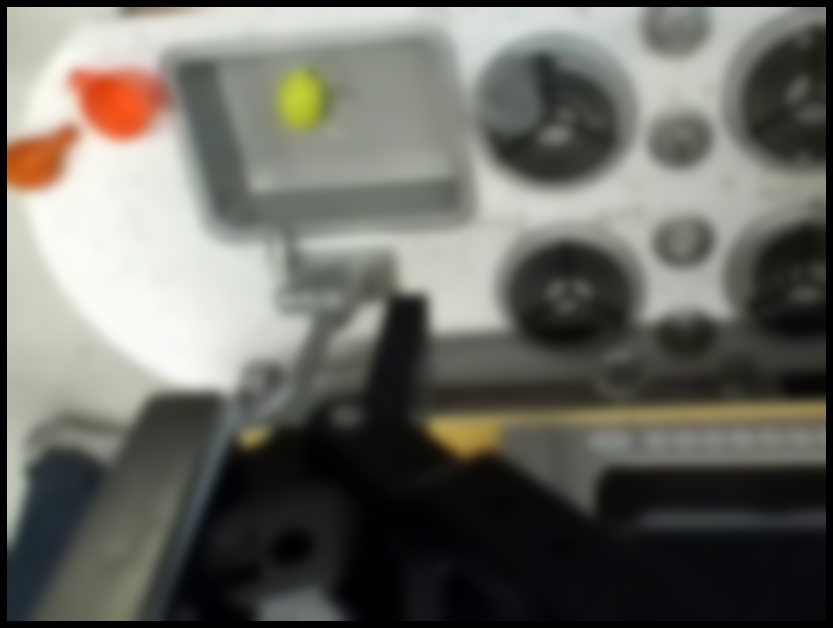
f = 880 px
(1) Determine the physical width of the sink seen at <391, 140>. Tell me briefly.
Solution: About 245 millimeters, judging by the image.
